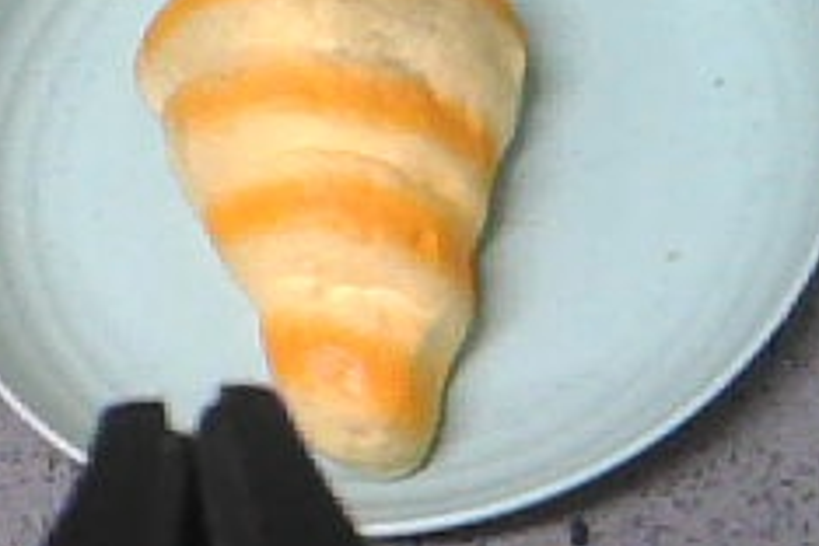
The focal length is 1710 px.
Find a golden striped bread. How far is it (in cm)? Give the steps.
Position in the image: (337, 68)
Endpoints: (206, 227), (518, 83)
Size in pixels = sqrt((518 - 206)^2 + (227 - 83)^2) = 344 px
Physical size ≈ 7.2 cm
Depth = focal length * physical size / size in pixels = 1710 * 7.2 / 344 = 35.8 cm
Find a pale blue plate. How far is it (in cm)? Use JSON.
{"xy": [670, 197], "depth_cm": 36.2}
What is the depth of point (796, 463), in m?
0.327
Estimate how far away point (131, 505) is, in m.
0.095
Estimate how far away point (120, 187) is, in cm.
39.5
